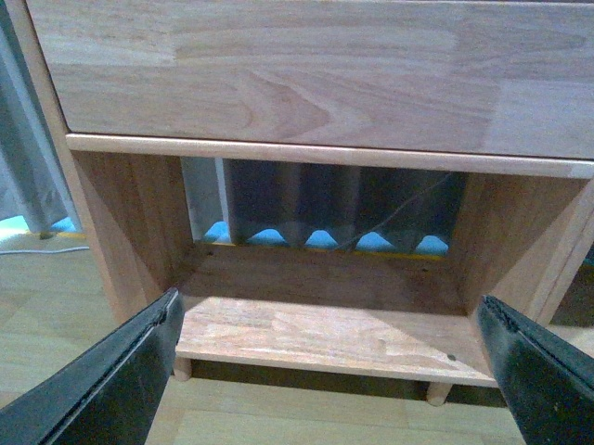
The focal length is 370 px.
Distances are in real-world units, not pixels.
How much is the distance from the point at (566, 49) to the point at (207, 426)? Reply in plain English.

About 26.1 inches, straight-line.

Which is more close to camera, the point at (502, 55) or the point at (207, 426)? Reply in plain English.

That would be the point at (502, 55).

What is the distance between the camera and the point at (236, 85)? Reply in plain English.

Looks like 13.6 inches.

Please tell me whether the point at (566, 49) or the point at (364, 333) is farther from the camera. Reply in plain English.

The point at (364, 333).

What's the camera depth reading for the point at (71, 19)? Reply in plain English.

It's 12.9 inches away.

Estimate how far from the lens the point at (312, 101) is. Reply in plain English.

The camera is 13.7 inches from the point at (312, 101).

